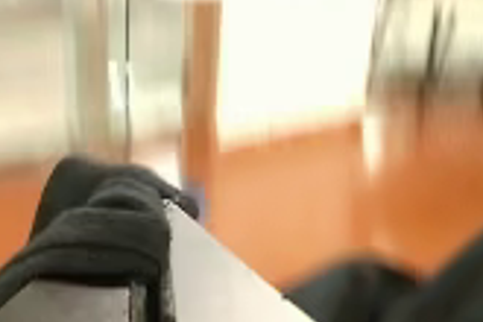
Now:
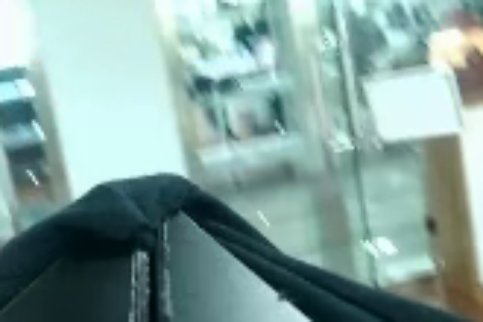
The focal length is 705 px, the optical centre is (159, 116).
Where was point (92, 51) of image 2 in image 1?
out of view
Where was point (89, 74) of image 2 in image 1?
out of view
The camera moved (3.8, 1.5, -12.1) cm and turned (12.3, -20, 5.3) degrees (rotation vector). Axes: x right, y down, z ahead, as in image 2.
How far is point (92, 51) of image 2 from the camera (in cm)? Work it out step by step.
Same point in image 1: out of view, so can't triangulate
Estimated depth ≈ 227.9 cm
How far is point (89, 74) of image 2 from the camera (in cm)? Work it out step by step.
Same point in image 1: out of view, so can't triangulate
Estimated depth ≈ 228.0 cm
